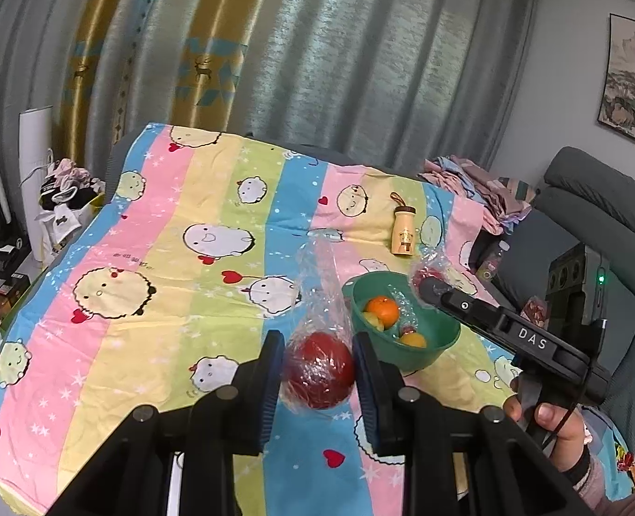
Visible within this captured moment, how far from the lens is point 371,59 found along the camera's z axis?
0.993 m

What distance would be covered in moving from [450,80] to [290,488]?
5.125 ft

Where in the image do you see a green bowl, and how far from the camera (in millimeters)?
[441,337], 479 millimeters

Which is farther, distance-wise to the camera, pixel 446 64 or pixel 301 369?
pixel 446 64

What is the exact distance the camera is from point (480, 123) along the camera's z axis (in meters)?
1.278

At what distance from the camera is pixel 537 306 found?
651 mm

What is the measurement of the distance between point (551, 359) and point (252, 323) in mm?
408

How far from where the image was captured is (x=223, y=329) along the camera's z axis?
414 millimetres

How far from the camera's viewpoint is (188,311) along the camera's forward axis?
0.419 m

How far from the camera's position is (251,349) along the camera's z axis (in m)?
0.398

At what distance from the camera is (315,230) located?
794 millimetres

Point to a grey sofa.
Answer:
[599,224]

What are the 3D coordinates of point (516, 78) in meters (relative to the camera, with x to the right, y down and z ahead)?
(1.163, -1.075, 1.111)

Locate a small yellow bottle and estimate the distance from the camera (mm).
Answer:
[403, 233], 775 mm

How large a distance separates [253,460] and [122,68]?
49.40 inches

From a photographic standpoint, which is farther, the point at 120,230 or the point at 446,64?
the point at 446,64

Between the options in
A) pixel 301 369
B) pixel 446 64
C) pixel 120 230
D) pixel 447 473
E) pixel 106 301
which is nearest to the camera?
pixel 447 473

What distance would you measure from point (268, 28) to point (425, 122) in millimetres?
841

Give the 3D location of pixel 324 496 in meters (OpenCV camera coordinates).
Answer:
(0.006, 0.257, 0.227)

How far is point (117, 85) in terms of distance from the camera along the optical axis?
2.417 feet
